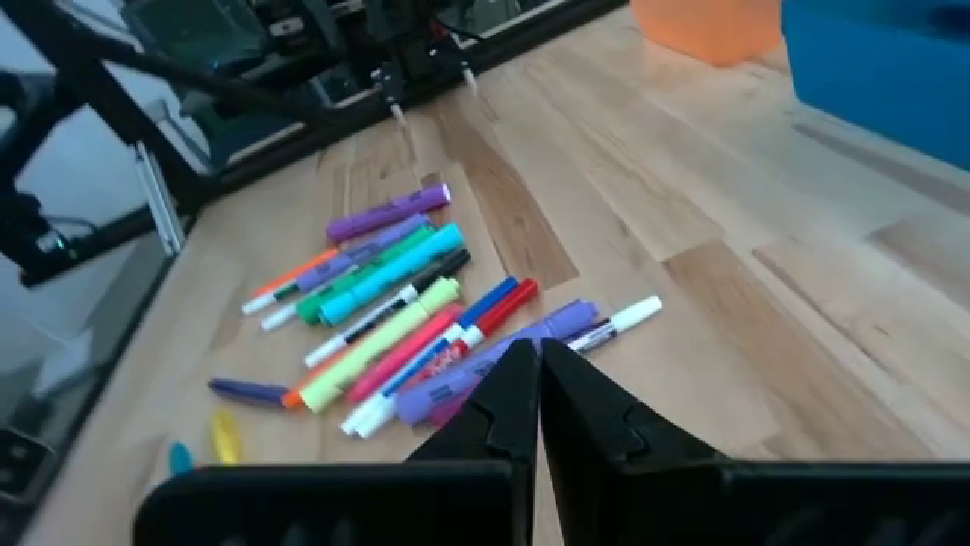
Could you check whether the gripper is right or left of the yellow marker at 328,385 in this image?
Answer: right
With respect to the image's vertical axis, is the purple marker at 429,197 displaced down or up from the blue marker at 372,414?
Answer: up
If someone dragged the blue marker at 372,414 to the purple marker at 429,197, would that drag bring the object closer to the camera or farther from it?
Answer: farther
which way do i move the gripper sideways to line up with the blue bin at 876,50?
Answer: right
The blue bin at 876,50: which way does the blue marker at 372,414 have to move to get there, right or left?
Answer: right
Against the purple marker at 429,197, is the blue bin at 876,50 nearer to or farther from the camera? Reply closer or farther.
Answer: closer
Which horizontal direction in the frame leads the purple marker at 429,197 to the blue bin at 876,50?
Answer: right
